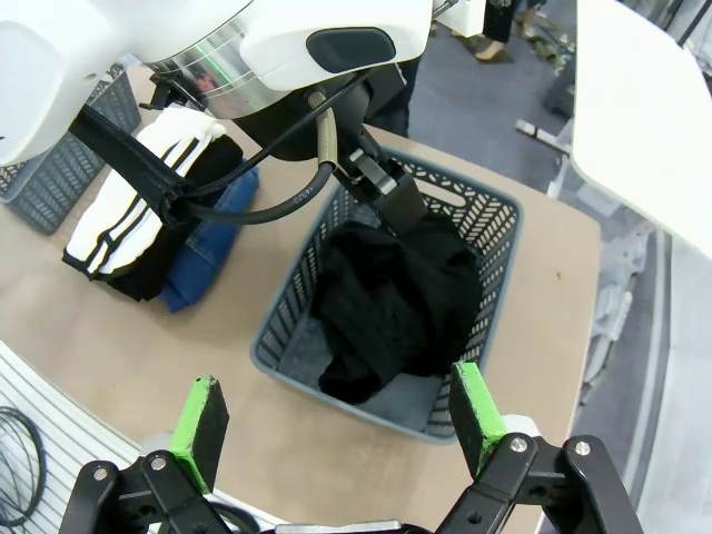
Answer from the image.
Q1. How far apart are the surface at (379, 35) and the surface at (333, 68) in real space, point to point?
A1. 2.6 cm

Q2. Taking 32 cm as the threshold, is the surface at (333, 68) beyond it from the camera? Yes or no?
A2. no

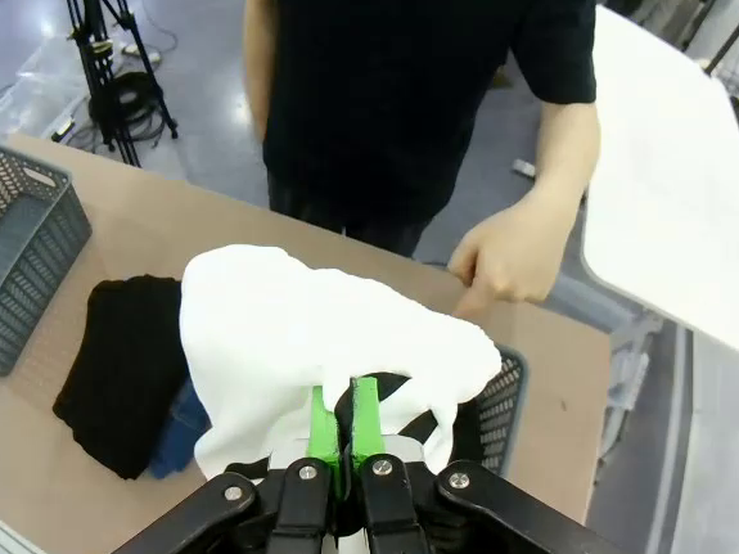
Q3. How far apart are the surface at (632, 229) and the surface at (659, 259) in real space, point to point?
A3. 8.1 cm

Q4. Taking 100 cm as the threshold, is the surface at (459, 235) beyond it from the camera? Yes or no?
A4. yes

